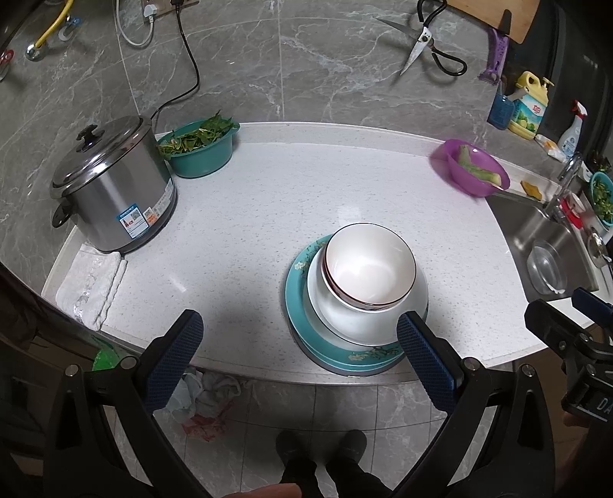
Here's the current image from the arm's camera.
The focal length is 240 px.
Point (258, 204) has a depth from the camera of 53.6 centimetres.
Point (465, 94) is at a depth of 46.5 centimetres.
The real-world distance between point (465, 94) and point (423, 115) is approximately 17.2 centimetres.
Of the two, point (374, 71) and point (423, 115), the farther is point (423, 115).
